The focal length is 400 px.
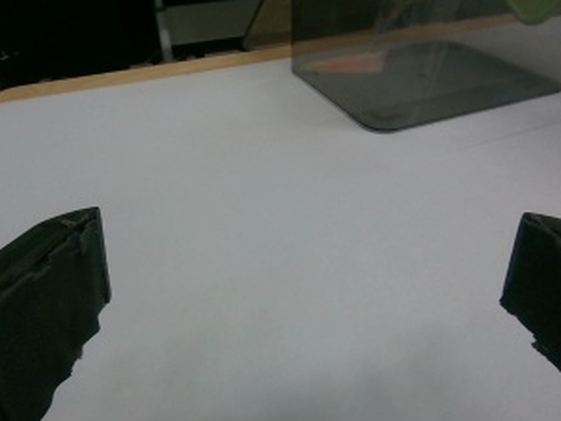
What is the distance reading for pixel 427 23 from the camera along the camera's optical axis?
27.1 cm

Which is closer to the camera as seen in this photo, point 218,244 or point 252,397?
point 252,397

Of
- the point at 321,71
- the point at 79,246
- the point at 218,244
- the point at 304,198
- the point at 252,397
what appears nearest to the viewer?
the point at 79,246

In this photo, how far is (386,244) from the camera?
225 millimetres

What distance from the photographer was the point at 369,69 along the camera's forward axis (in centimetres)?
30.0

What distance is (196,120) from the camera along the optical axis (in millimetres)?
338

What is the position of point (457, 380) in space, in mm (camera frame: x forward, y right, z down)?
(165, 71, 69)

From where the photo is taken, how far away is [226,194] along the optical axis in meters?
0.258

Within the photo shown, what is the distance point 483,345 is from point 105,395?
16.0cm

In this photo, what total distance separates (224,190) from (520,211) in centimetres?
18.3

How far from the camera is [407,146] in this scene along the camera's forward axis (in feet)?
1.005

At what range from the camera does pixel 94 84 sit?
44.3cm

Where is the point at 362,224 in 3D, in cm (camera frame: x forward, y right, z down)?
(23.8, 4.8, 0.8)

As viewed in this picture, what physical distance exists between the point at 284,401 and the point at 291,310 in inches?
1.72

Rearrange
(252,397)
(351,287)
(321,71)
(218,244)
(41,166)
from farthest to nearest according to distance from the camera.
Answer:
(321,71) → (41,166) → (218,244) → (351,287) → (252,397)

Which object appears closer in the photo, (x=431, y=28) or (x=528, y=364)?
(x=528, y=364)

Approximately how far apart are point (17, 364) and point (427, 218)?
0.224 m

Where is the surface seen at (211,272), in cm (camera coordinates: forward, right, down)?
(20.8, -3.6, 3.2)

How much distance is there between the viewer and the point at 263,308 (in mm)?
191

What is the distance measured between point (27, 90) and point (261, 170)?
1.062 ft

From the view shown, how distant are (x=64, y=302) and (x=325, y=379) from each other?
0.123 meters

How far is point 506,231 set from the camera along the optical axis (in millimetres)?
235

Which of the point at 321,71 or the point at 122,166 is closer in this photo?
the point at 122,166
